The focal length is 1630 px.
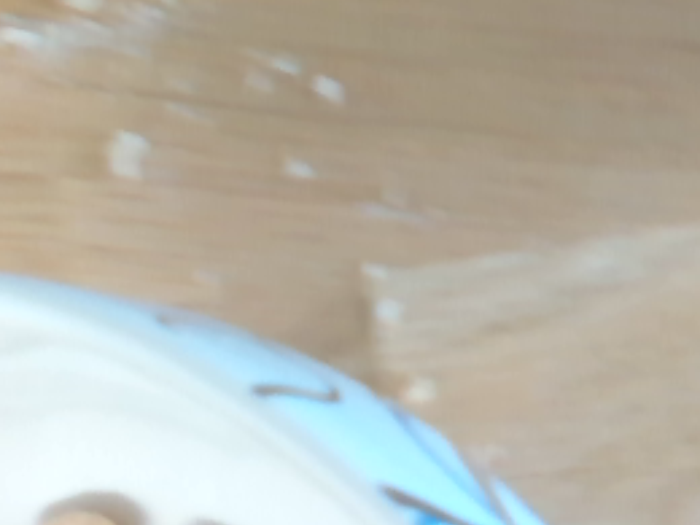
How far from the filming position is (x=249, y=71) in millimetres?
274

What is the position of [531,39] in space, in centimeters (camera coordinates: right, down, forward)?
(3.0, -3.7, 27.4)

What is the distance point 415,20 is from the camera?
274 millimetres

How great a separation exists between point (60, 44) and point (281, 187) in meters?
0.044

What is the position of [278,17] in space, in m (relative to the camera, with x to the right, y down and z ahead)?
(-0.012, -0.041, 0.275)

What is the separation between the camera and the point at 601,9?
0.274 metres

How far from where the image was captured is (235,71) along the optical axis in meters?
0.274

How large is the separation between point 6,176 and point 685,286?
0.375 ft

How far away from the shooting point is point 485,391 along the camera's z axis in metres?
0.269

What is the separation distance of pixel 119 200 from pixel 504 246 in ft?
0.212

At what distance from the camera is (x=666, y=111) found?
27.3cm

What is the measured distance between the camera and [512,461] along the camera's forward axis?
0.268 meters

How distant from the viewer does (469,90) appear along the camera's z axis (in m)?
0.273

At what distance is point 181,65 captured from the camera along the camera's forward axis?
10.80 inches

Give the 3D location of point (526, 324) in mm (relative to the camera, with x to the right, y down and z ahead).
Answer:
(29, 10, 270)
